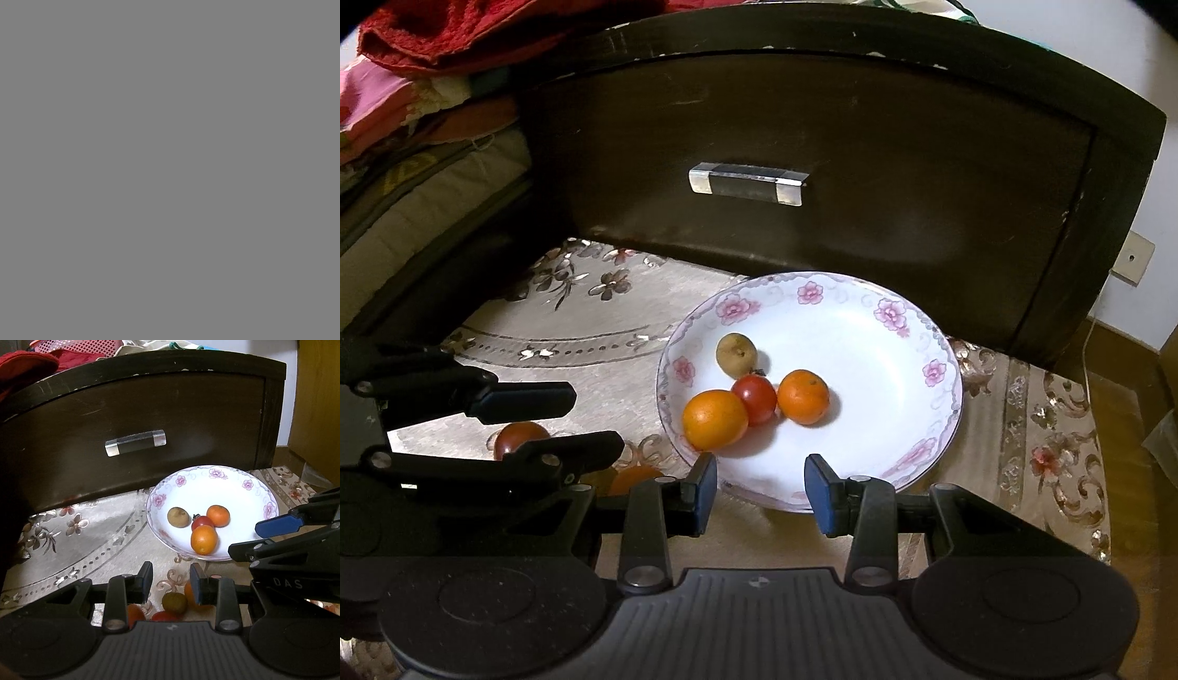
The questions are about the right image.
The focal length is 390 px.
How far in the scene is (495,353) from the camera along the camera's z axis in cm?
28.5

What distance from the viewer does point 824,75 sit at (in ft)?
0.612

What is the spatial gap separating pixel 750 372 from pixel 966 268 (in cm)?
17.0

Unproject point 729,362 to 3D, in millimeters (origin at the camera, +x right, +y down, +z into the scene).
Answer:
(-20, -4, 240)

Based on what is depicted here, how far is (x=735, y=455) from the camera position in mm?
213

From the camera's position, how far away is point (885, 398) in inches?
9.22

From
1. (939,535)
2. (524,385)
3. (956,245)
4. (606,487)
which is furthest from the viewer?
(956,245)

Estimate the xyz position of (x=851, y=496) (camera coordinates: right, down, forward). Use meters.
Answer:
(0.025, 0.036, 0.101)

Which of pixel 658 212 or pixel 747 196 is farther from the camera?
pixel 658 212

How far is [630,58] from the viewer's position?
214 millimetres

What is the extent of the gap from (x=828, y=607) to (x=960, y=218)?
0.815 ft

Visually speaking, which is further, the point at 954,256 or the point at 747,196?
the point at 747,196

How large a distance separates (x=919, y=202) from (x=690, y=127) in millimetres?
177

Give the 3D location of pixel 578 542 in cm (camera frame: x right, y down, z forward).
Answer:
(-3.5, 3.3, 6.3)

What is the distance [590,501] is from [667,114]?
28.3 cm

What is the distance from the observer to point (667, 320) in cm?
30.2

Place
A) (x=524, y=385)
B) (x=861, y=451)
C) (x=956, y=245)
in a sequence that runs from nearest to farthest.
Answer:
(x=524, y=385), (x=861, y=451), (x=956, y=245)

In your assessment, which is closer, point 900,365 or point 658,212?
point 900,365

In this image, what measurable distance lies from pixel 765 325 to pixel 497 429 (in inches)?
8.45

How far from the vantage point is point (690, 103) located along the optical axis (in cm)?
23.4

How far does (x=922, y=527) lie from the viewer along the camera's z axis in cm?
8.4

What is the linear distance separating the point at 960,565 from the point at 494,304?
430 millimetres

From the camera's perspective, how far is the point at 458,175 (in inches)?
10.40
